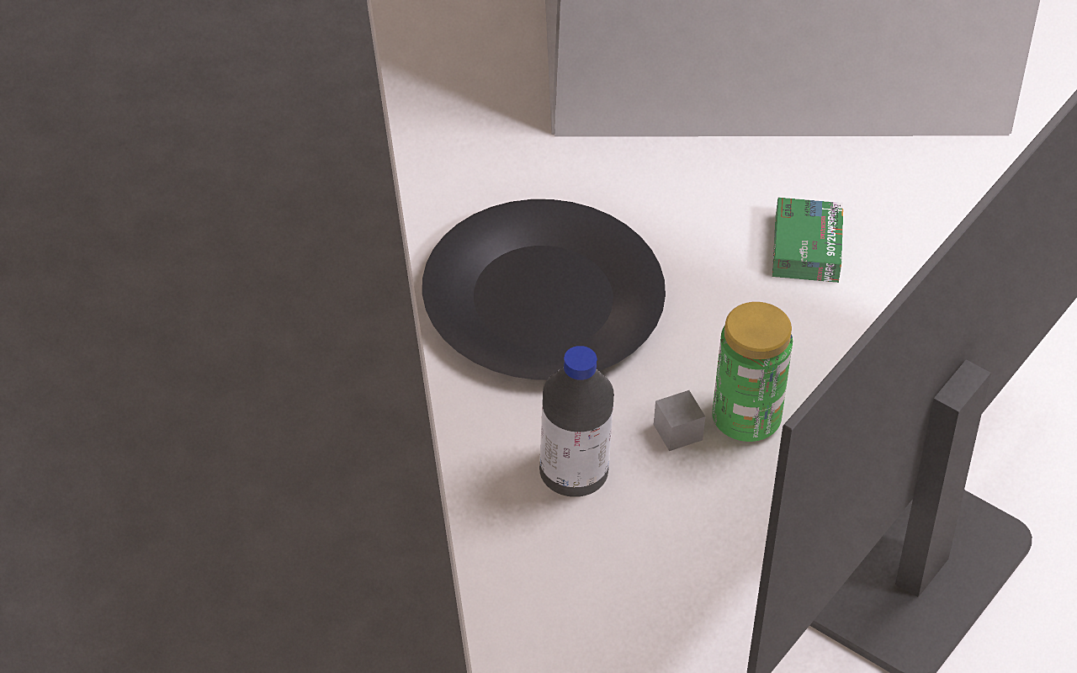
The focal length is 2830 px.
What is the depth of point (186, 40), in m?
4.101
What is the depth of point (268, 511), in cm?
354.3
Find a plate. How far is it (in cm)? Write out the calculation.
Position in the image: (543, 287)
Edge pixels: (422, 289), (665, 289)
Size in pixels = 665 - 422 = 243 px
Physical size: about 24.4 cm
Distance = focal length * physical size / size in pixels = 2830 * 24.4 / 243 = 284.2 cm
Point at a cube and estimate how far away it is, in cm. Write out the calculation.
Position in the image: (679, 420)
Edge pixels: (671, 396), (687, 444)
Size in pixels = sqrt((687 - 671)^2 + (444 - 396)^2) = 51 px
Physical size: about 4.9 cm
Distance = focal length * physical size / size in pixels = 2830 * 4.9 / 51 = 271.9 cm
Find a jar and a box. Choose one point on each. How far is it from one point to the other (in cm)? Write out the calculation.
Jar: pixel (752, 371), depth: about 266.3 cm
Box: pixel (808, 240), depth: about 288.8 cm
Offset across the image: about 15.0 cm
Depth offset = 288.8 - 266.3 = 22.5 cm
Distance = sqrt(offset across the image^2 + depth offset^2) = sqrt(15.0^2 + 22.5^2) = 27.0 cm
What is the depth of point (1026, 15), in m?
2.905
